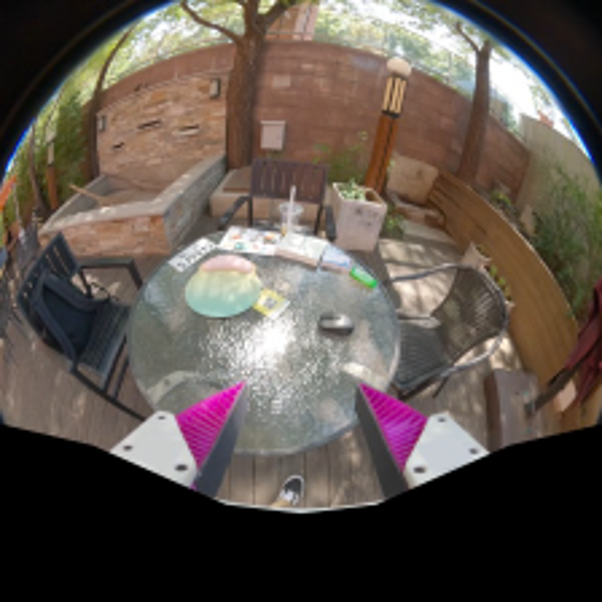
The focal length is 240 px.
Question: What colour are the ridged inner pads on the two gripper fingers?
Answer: Bright magenta pink

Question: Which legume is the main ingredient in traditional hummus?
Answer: Chickpeas

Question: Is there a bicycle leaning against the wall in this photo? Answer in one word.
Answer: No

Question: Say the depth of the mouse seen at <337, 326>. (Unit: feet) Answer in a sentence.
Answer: It's roughly 1.9ft from the lens.

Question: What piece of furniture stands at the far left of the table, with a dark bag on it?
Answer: It is a dark chair with armrests.

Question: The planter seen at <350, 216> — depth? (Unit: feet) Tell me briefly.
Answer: 6.3ft.

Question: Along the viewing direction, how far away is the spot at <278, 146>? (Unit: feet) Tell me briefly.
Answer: Approximately 9.2ft.

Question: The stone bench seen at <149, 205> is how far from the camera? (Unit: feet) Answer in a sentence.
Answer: The stone bench seen at <149, 205> sits about 5.1ft away.

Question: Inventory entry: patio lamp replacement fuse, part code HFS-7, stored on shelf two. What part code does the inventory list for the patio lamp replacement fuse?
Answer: HFS-7

